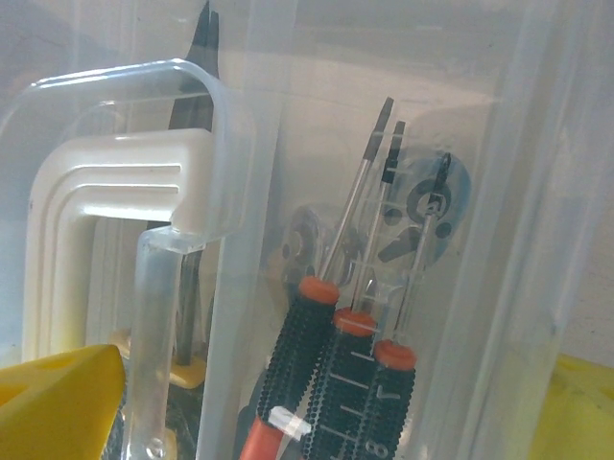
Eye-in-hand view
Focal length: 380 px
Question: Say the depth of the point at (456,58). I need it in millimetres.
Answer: approximately 160 mm

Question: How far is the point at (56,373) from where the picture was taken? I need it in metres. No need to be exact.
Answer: approximately 0.08 m

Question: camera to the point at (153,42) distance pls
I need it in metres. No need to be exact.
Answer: approximately 0.22 m

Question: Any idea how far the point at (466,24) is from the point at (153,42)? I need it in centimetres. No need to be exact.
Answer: approximately 17 cm

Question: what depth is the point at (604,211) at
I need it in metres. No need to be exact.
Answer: approximately 0.14 m

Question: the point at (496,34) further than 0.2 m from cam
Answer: no

